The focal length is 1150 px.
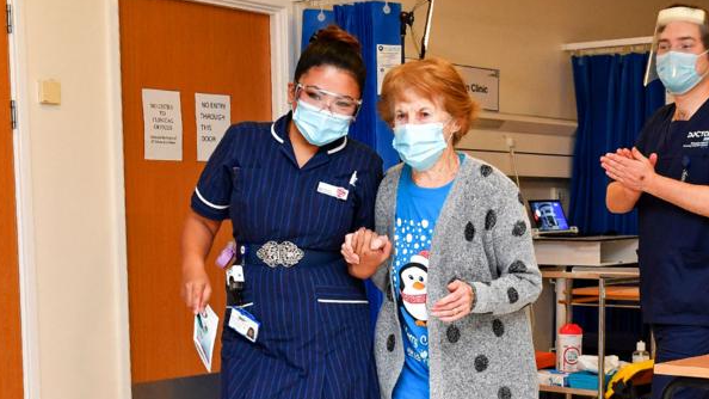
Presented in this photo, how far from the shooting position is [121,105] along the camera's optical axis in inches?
178

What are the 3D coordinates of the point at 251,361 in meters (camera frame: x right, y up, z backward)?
(-0.21, -0.34, -2.41)

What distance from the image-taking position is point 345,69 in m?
2.45

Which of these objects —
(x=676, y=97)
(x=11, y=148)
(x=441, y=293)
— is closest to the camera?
(x=441, y=293)

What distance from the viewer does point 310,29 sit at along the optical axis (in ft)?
16.0

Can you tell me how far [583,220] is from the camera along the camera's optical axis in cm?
648

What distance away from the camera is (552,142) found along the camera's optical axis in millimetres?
6534

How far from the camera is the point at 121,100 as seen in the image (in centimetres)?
453

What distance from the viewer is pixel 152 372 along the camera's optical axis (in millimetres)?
4701

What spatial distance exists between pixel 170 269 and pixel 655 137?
2.28 metres

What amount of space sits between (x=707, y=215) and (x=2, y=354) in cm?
254

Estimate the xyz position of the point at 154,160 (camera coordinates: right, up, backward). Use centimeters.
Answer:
(-80, 15, -470)

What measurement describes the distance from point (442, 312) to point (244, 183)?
1.86ft

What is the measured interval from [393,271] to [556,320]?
289 cm

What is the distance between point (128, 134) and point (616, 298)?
2128mm

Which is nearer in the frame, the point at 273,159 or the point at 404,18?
the point at 273,159

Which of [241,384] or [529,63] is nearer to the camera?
[241,384]

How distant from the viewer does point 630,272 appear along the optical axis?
14.3ft

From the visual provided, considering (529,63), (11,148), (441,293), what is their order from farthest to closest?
(529,63) > (11,148) > (441,293)

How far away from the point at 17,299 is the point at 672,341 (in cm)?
237

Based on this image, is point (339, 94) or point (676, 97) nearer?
point (339, 94)

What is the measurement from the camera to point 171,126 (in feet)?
15.6

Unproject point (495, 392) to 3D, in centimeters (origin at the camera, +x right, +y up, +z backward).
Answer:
(28, -38, -227)
